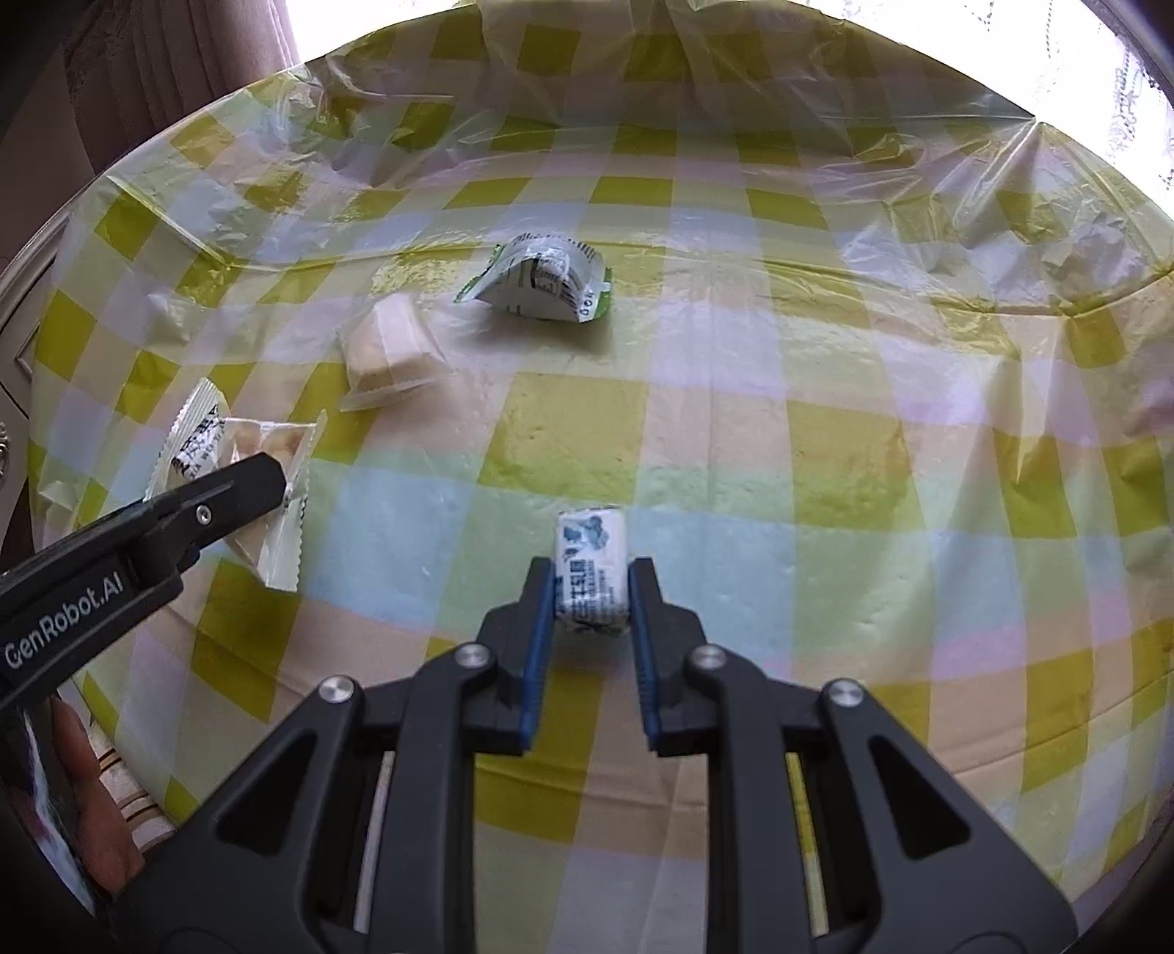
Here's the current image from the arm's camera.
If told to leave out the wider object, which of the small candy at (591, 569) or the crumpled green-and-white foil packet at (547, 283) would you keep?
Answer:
the small candy
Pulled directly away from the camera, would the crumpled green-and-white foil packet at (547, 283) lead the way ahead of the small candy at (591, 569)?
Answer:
yes
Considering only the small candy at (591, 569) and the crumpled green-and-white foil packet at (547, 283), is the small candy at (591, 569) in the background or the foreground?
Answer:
the foreground
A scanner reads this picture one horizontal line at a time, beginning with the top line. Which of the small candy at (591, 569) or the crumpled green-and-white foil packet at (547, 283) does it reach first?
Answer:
the crumpled green-and-white foil packet
